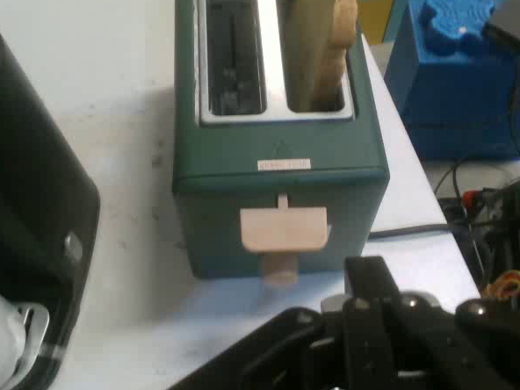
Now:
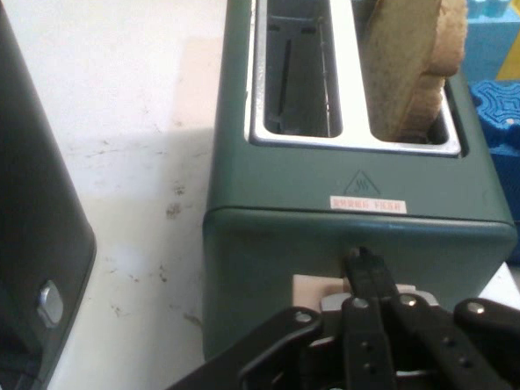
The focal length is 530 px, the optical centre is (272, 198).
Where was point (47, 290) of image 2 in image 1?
[69, 238]
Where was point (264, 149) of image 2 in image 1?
[211, 130]
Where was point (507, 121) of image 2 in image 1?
[460, 30]
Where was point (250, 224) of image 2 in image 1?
[204, 187]
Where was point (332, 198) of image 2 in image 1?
[259, 162]
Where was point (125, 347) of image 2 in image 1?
[133, 271]
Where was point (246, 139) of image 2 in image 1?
[197, 123]
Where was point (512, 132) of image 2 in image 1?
[464, 41]
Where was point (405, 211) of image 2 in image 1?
[310, 166]
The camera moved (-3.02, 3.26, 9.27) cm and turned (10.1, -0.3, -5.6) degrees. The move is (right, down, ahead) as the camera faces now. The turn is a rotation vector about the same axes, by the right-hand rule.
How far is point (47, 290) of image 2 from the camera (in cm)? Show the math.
Match in image 1: (69, 238)
Lens distortion: small
Without the rotation = (69, 238) rotated by (-10.1, 0.3, 5.6) degrees = (59, 313)
Parallax in y = 313 − 290 = 23 px
Pixels from centre = 313 − 198 = 115 px
Depth = (focal length × move down − pixels from centre × move ahead) / parallax = (530 × 3.26 − 115 × 9.27) / 23 = (1727.8 − 1066.05) / 23 = 661.75 / 23 = 28.8 cm
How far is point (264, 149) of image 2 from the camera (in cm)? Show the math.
Match in image 1: (211, 130)
Lens distortion: small
Without the rotation = (211, 130) rotated by (-10.1, 0.3, 5.6) degrees = (217, 218)
Parallax in y = 218 − 149 = 69 px
Pixels from centre = 218 − 198 = 20 px
Depth = (focal length × move down − pixels from centre × move ahead) / parallax = (530 × 3.26 − 20 × 9.27) / 69 = (1727.8 − 185.4) / 69 = 1542.4 / 69 = 22.4 cm
